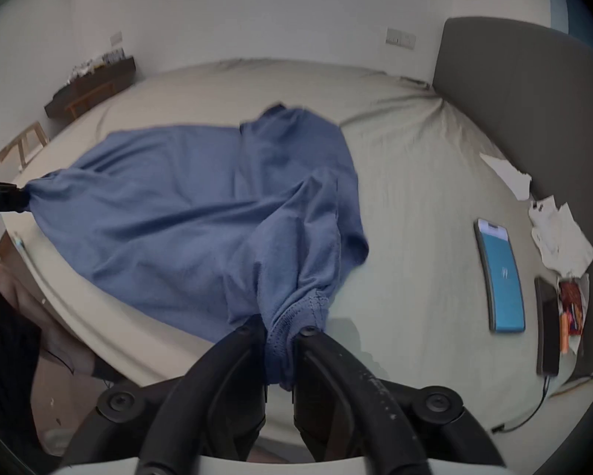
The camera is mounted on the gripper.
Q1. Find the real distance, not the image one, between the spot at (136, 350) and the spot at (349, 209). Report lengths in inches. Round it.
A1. 11

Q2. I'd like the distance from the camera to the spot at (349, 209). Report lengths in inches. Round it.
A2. 9

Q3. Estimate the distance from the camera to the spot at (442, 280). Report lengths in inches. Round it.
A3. 8

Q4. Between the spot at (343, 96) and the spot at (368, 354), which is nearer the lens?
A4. spot at (368, 354)

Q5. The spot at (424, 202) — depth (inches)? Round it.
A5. 10

